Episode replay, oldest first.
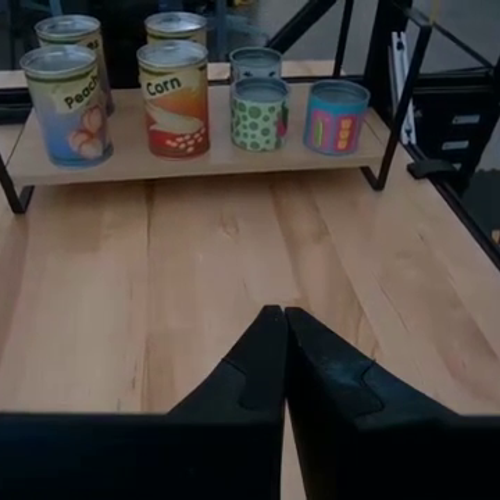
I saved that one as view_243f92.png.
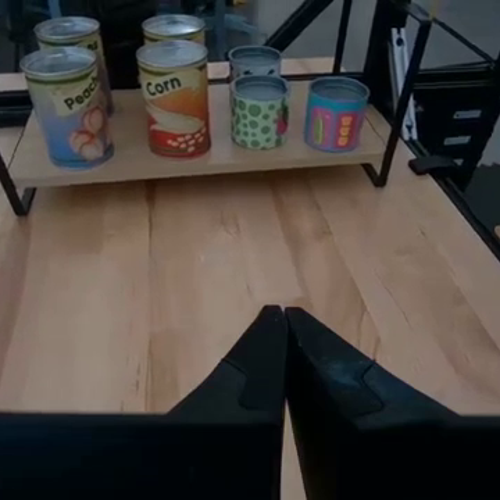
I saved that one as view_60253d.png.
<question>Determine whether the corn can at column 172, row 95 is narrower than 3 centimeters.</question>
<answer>no</answer>
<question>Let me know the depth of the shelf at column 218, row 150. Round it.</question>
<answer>roughly 50 centimeters</answer>
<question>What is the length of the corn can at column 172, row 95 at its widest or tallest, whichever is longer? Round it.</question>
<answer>roughly 11 centimeters</answer>
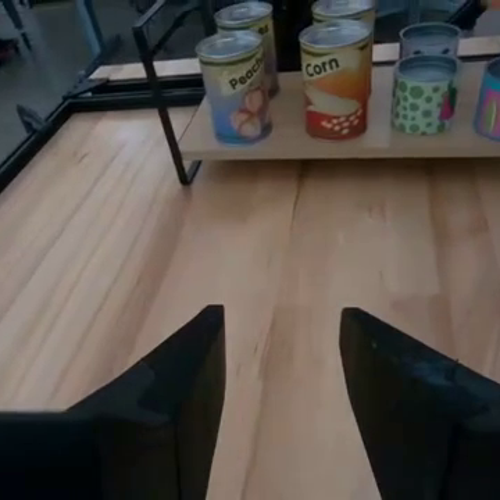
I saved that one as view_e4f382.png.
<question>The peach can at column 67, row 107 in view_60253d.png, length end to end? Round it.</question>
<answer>roughly 11 centimeters</answer>
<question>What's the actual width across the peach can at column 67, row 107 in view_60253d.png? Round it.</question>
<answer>roughly 7 centimeters</answer>
